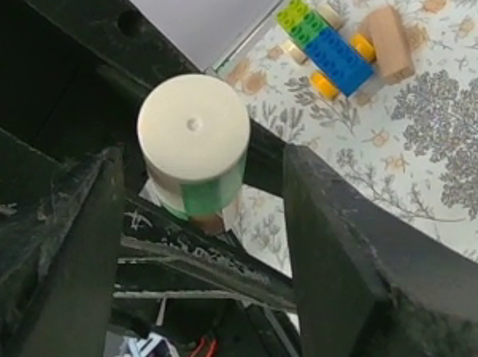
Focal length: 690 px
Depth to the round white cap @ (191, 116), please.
approx. 5.7in
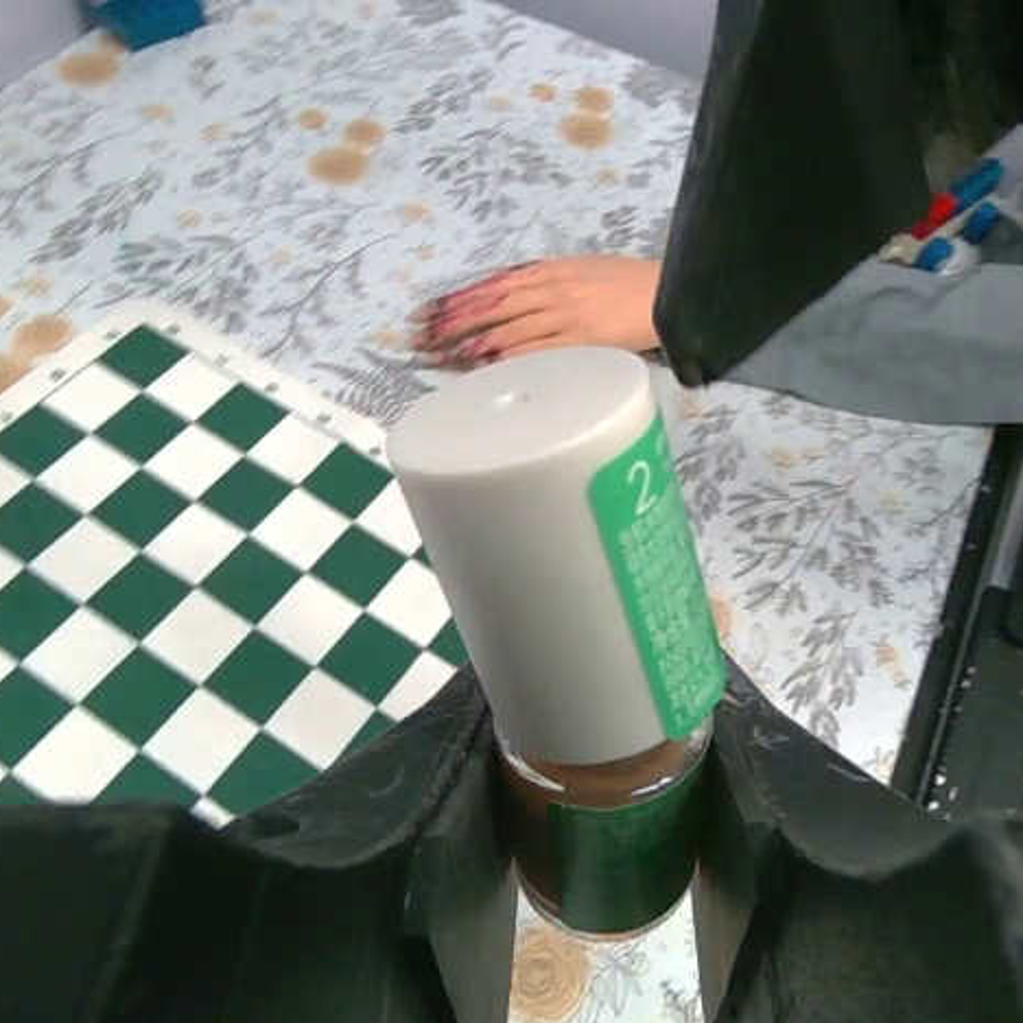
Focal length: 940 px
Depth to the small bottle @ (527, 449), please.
approx. 2.7in
